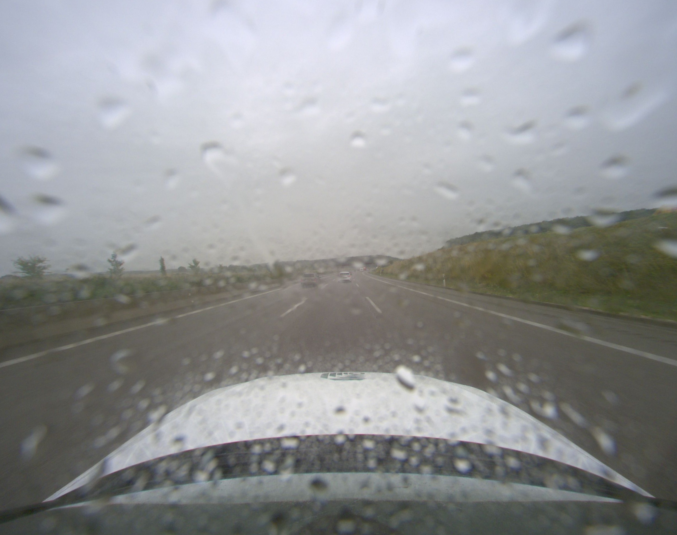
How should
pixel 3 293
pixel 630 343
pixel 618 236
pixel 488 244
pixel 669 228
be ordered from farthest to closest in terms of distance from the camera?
1. pixel 488 244
2. pixel 618 236
3. pixel 669 228
4. pixel 3 293
5. pixel 630 343

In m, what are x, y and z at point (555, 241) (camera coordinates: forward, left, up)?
(19.57, -15.69, 1.85)

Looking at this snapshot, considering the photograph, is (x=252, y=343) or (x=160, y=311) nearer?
(x=252, y=343)

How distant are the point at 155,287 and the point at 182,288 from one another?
1.38 m

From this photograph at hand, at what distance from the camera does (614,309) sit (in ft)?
29.4

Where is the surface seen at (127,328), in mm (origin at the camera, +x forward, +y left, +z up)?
(7388, 5777, -1645)

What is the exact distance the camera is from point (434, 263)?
140ft

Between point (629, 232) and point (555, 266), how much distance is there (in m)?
3.63

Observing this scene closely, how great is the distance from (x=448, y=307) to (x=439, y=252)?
40864 millimetres

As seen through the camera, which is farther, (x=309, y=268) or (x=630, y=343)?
(x=309, y=268)

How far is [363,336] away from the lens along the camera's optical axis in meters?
6.37

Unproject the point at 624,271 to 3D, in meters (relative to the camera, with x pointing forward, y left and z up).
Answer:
(11.75, -12.41, -0.17)

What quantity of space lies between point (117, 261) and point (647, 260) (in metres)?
52.4

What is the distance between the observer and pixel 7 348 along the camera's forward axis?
18.5 ft

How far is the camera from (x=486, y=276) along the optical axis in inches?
895

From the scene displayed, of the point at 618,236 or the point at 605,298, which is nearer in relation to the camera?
the point at 605,298

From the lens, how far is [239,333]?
6.72 metres

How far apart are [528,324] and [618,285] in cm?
830

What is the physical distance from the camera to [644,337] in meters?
5.68

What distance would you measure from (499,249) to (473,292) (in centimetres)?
1165

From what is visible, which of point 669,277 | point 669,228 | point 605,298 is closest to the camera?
point 669,277

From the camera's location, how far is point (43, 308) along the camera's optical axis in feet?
21.3

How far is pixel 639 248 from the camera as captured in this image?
12.1 metres
